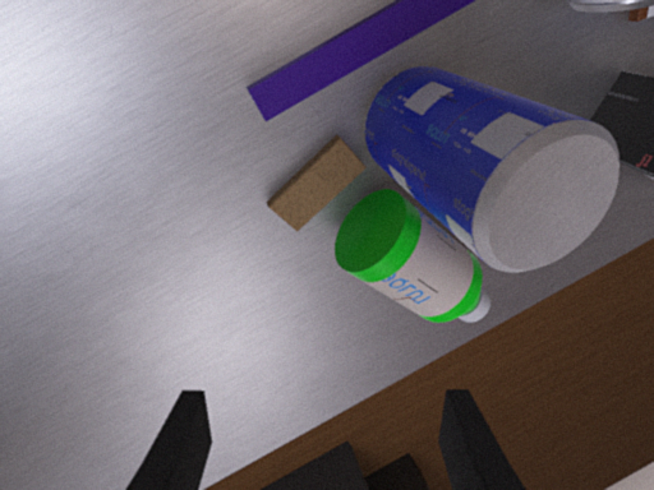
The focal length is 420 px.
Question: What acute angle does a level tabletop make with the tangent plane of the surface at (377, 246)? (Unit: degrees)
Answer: 90 degrees

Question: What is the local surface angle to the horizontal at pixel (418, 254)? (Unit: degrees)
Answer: 21 degrees

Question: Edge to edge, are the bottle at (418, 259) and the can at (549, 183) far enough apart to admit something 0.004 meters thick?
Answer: yes

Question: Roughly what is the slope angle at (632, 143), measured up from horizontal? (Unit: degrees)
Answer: 90 degrees

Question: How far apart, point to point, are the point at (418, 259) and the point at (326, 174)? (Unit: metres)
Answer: 0.075 meters

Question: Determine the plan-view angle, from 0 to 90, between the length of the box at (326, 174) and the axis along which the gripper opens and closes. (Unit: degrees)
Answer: 40 degrees

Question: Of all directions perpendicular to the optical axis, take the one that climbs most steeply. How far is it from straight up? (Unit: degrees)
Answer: 54 degrees

